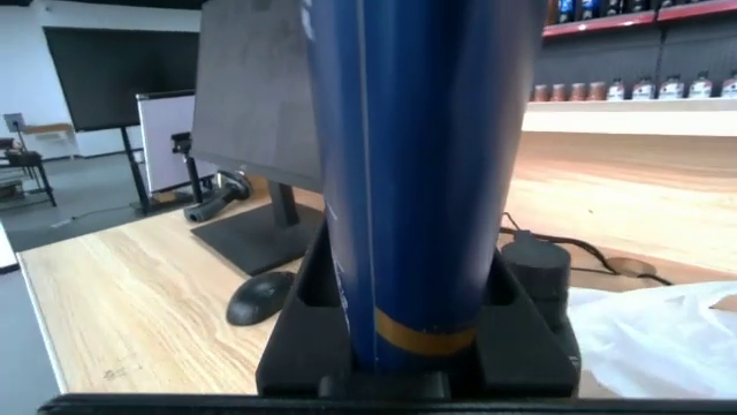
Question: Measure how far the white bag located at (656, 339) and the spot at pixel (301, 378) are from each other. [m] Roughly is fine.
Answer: 0.27

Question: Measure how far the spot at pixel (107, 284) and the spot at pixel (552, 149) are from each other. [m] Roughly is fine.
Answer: 0.58

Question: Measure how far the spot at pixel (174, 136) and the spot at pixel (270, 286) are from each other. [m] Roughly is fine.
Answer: 0.77

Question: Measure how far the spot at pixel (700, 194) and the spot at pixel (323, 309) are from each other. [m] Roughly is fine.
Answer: 0.46

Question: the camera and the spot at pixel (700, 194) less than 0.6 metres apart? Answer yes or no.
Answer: Yes

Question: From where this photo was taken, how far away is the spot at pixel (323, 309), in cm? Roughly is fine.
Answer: 8

